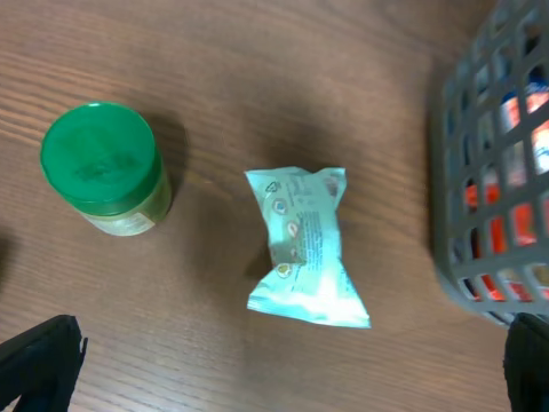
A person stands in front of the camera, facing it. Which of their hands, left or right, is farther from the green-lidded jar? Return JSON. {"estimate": "left"}
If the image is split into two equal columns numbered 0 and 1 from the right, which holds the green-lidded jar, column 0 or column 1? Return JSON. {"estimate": "column 1"}
